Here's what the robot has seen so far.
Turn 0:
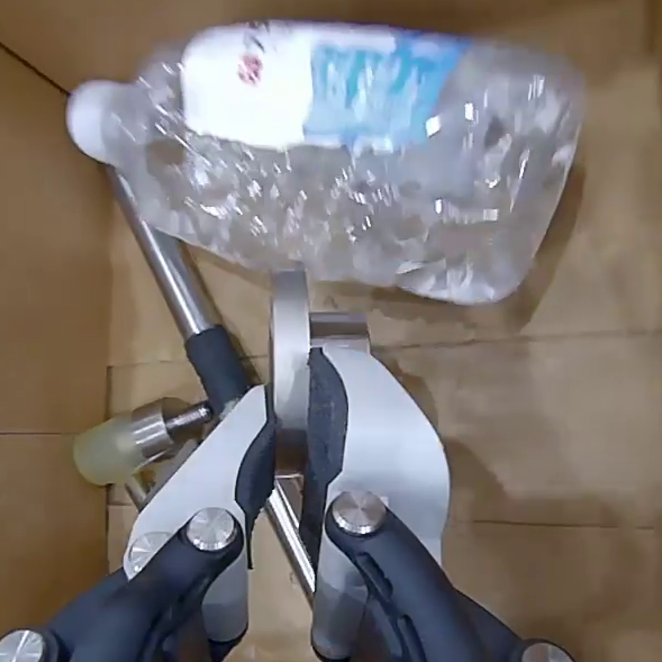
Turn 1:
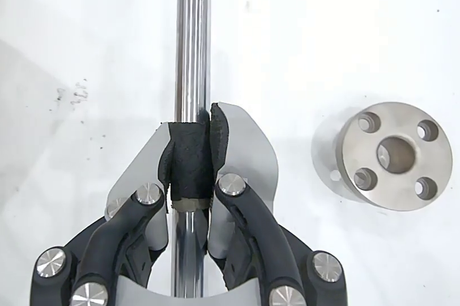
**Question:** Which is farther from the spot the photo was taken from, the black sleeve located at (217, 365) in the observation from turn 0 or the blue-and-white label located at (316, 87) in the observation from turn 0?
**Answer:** The black sleeve.

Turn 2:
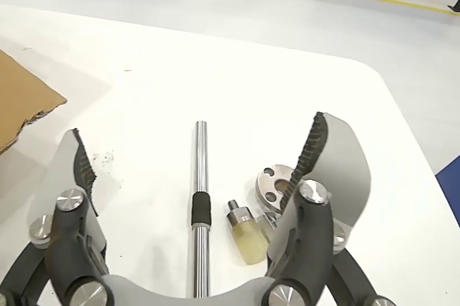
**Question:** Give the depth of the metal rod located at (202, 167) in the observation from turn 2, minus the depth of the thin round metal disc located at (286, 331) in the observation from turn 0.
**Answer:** 7.5 inches.

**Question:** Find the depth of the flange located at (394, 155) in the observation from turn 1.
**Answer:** ~5.6 inches.

